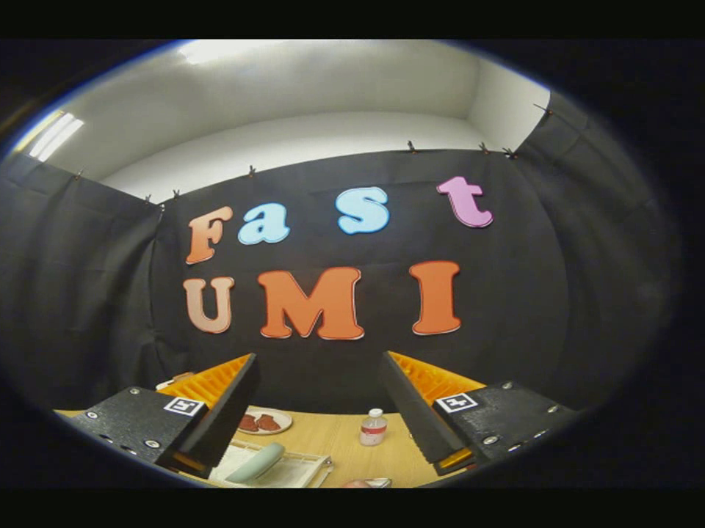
I'm trying to figure out if the wooden table @ (343, 447) or the small round dish @ (264, 422) is closer to the camera. Which?

The nearer one is the wooden table.

The spot at pixel (241, 215) or the spot at pixel (468, 317), which one's closer?

The spot at pixel (468, 317), by the look of it.

Measure how far the wooden table @ (343, 447) and the small round dish @ (264, 422) are from each other. Answer in inches.

My estimate is 10.4 inches.

So how far away from us is the spot at pixel (477, 268) in this picture? Answer in inches.

It's 28.0 inches away.

does the spot at pixel (203, 325) exceed 60 inches in distance from the camera

No.

